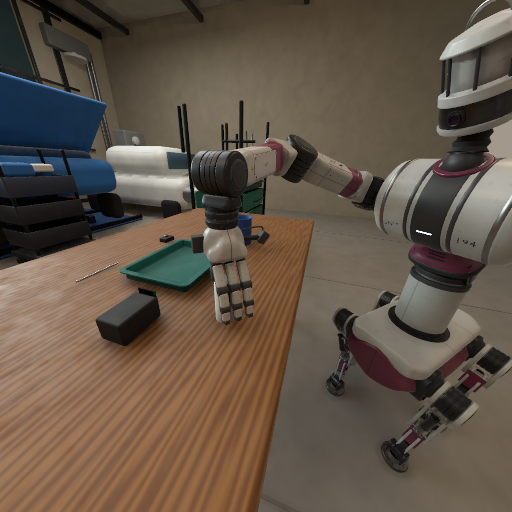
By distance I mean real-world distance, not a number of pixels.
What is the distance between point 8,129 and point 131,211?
2.554 meters

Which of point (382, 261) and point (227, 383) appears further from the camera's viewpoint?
point (382, 261)

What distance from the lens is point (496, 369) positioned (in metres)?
0.716

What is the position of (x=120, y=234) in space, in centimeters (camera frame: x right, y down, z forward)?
(-60.7, -9.6, 88.4)

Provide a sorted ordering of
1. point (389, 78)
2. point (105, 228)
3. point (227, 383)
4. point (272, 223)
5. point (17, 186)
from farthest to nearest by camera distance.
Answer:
point (389, 78)
point (105, 228)
point (17, 186)
point (272, 223)
point (227, 383)

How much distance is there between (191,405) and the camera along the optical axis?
27.2 cm

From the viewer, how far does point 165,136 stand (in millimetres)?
5706

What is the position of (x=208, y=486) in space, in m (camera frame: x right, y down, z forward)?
(-0.049, 0.239, 0.205)

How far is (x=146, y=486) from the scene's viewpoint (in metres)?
0.203

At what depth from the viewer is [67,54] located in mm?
4446

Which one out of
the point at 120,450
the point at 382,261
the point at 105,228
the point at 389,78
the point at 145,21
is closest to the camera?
the point at 120,450

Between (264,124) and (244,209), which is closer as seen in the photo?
(244,209)

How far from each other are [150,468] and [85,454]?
79mm

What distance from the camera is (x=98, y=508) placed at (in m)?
0.189

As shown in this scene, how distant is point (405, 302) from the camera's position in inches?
29.26

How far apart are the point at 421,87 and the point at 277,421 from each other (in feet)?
19.010

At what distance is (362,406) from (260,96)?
5794 mm

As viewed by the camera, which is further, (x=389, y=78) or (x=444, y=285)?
(x=389, y=78)

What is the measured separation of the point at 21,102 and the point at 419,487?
4151 millimetres

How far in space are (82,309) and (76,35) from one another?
7964 millimetres

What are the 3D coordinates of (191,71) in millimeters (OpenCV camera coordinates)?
(-1587, -4539, 4861)

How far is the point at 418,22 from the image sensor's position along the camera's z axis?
137.27 inches

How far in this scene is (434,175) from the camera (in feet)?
1.581
